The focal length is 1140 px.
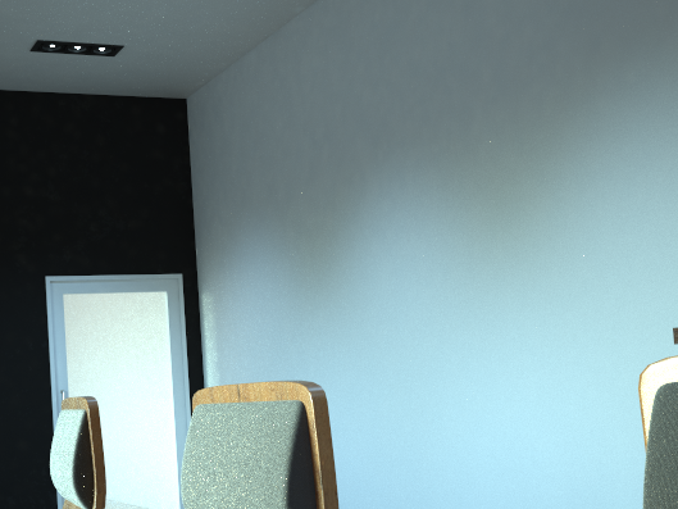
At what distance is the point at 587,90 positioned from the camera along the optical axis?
5.43 meters

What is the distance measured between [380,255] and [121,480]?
11.7 ft

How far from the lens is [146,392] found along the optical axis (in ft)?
31.2

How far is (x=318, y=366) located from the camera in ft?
25.7

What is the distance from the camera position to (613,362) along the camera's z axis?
5263mm

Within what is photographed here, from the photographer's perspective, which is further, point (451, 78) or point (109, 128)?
point (109, 128)

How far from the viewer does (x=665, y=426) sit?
0.90m

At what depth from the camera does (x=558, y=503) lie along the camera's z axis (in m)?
5.59

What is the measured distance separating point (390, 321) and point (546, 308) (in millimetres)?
1493

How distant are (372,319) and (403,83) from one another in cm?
146

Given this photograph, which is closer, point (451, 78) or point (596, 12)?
point (596, 12)

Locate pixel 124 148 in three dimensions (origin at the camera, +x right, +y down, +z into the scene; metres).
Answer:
(-1.83, -0.91, 9.69)

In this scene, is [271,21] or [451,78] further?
[271,21]

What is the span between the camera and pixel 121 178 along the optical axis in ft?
31.6

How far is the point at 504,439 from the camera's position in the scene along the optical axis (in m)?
5.97

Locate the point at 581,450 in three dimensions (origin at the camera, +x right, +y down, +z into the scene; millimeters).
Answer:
(1146, 933, 5448)

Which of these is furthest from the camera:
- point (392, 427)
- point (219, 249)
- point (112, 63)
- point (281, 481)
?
point (219, 249)

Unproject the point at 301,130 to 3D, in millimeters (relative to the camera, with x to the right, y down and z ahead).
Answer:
(-265, -868, 8035)

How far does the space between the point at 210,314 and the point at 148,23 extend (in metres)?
2.68

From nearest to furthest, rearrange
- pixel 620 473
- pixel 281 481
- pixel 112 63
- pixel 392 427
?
pixel 281 481 → pixel 620 473 → pixel 392 427 → pixel 112 63

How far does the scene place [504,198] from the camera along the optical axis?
235 inches

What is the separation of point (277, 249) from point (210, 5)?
5.96ft

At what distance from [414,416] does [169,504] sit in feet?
11.5
